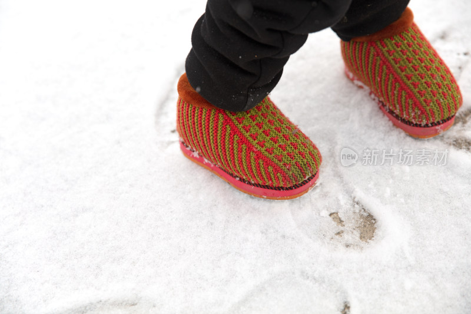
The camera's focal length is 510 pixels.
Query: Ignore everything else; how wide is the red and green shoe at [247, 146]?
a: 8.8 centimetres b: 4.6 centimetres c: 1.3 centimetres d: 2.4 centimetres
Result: a
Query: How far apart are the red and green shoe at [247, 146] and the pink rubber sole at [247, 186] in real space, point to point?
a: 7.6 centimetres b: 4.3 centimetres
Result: b
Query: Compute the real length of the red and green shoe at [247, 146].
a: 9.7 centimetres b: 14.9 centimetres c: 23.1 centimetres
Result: b
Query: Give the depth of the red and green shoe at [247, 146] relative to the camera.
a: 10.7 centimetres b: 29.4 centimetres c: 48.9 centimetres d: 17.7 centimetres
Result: c
